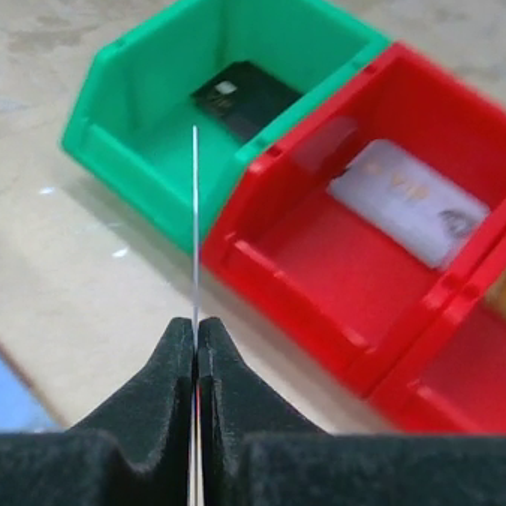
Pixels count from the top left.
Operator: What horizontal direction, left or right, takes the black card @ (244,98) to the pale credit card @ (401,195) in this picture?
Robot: Right
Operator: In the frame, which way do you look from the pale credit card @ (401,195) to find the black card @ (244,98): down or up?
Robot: Up
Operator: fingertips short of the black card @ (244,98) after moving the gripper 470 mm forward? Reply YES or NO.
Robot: NO
